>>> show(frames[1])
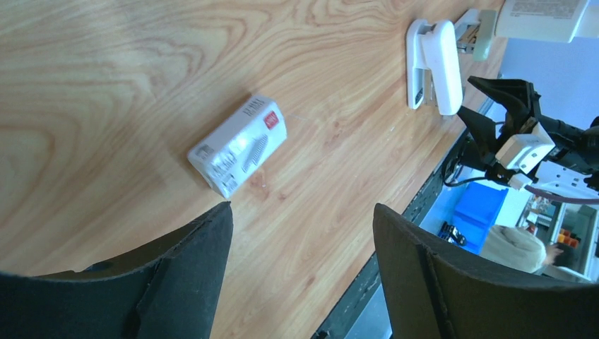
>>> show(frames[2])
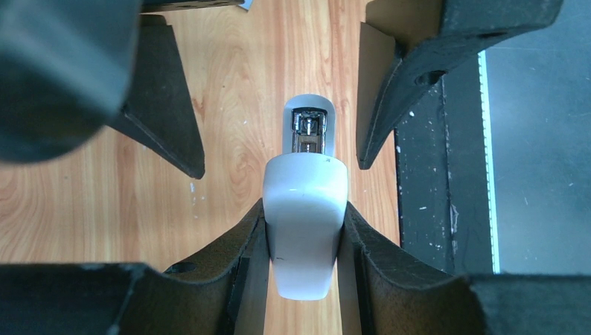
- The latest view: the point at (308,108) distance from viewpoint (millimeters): 147
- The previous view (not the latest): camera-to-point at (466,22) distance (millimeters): 398
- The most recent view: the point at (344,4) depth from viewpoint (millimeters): 344
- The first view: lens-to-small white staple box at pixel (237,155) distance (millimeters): 160
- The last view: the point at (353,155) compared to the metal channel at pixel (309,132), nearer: metal channel at pixel (309,132)
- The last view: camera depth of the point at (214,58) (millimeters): 308
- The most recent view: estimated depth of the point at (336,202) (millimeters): 101
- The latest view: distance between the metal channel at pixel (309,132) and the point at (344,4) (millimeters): 257
